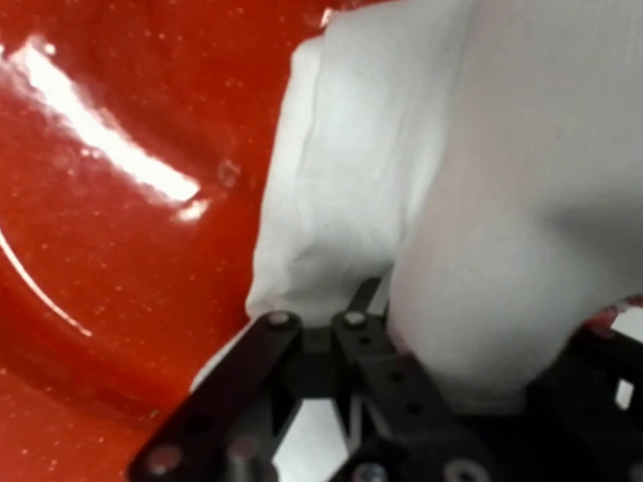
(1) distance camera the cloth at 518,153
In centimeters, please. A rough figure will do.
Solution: 10 centimeters
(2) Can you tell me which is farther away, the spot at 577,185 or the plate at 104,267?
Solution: the plate at 104,267
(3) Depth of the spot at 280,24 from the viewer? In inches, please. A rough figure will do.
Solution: 6 inches
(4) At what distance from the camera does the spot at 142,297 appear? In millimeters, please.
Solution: 174 millimeters
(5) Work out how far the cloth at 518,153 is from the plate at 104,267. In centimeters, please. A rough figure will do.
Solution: 14 centimeters
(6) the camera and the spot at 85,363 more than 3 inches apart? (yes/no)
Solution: yes
